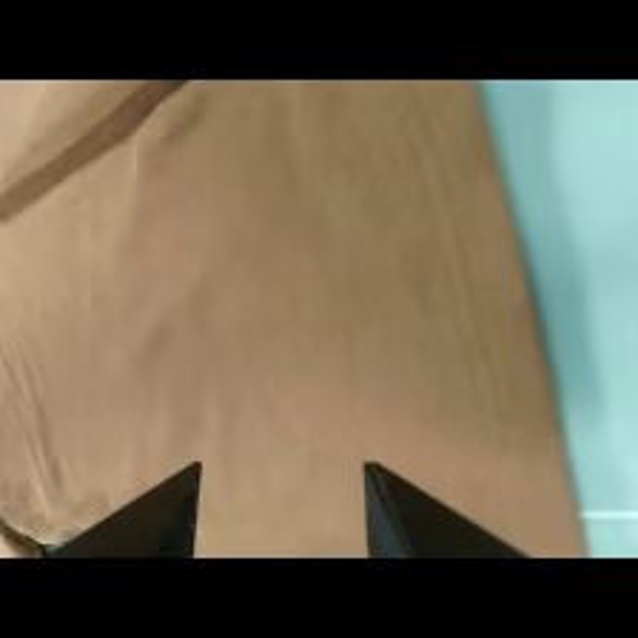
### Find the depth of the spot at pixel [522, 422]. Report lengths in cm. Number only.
18.2

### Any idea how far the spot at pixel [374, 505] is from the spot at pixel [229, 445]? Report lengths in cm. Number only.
11.7

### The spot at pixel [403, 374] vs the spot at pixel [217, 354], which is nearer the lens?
spot at pixel [403, 374]

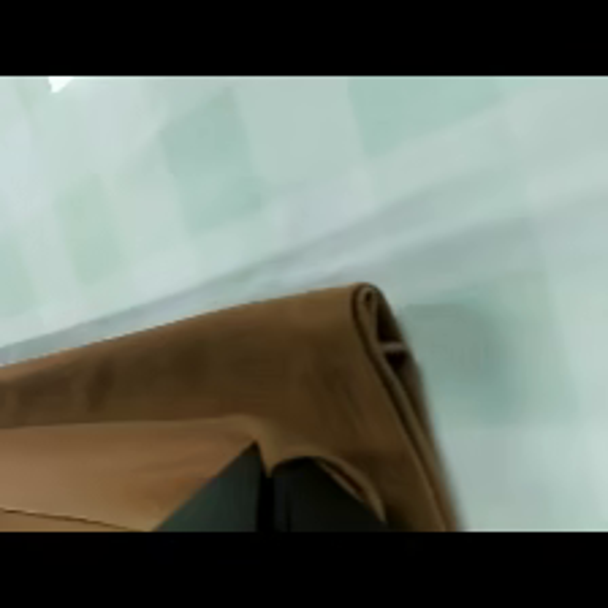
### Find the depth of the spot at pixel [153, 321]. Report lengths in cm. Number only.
25.4

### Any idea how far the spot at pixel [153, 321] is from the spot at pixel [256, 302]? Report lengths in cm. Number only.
6.4

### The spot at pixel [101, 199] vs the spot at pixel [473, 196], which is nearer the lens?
spot at pixel [473, 196]

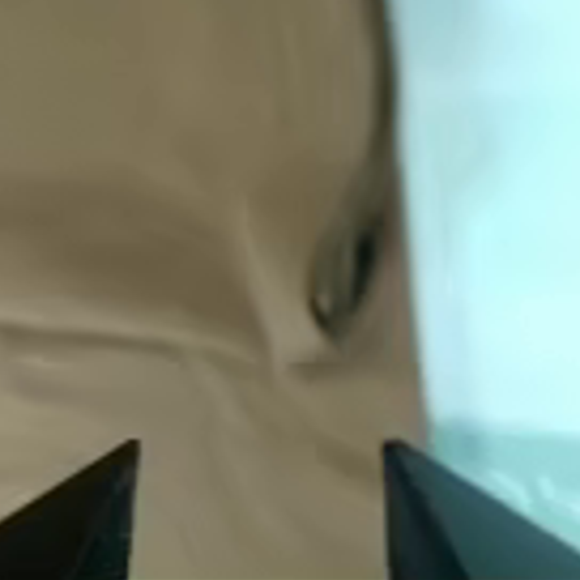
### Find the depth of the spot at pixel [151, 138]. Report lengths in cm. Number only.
23.3

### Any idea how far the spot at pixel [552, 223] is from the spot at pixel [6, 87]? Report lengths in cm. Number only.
13.8

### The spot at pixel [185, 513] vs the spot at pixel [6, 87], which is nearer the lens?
spot at pixel [6, 87]

